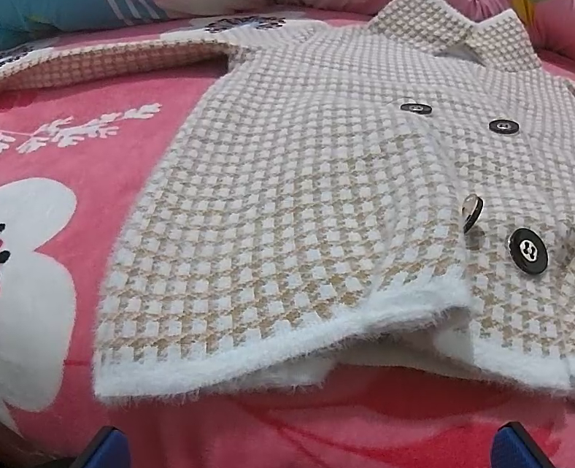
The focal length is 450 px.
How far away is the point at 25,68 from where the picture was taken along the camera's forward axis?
441mm

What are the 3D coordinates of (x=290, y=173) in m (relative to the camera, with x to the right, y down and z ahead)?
(0.002, -0.039, 0.284)

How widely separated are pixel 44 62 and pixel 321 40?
1.086ft

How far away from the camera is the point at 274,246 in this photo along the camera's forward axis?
234 mm

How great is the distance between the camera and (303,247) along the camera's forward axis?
0.227 meters

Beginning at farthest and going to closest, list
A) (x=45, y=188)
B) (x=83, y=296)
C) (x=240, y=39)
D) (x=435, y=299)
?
1. (x=240, y=39)
2. (x=45, y=188)
3. (x=83, y=296)
4. (x=435, y=299)

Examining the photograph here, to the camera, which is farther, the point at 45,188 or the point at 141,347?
the point at 45,188

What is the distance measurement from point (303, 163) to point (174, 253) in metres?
0.104

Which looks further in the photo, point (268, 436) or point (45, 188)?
point (45, 188)

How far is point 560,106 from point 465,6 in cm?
27.3

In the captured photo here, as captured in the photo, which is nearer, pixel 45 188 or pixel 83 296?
pixel 83 296

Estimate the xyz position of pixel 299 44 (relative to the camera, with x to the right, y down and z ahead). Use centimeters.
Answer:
(1.2, -22.6, 50.1)

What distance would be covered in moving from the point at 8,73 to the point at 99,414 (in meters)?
0.448

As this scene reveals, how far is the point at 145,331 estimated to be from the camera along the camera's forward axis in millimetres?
202

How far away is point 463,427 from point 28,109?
1.687ft

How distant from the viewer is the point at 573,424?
0.168m

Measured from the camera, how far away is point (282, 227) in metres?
0.247

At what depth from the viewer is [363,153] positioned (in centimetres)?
28.7

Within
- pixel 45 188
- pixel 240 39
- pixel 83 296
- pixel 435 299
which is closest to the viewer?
pixel 435 299

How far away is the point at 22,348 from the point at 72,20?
0.682 m

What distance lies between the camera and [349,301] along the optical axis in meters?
0.192

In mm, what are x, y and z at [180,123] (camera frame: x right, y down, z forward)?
(-91, -96, 371)

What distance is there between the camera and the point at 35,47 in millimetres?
677
